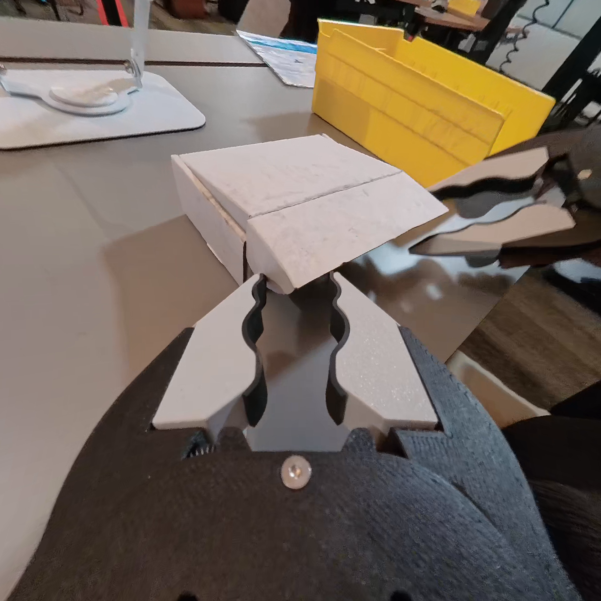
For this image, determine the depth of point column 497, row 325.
126.7 centimeters

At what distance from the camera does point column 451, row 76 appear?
41.5 centimeters

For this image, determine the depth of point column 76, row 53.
36.7 centimeters

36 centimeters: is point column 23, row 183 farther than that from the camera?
No

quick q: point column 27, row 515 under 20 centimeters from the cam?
Yes

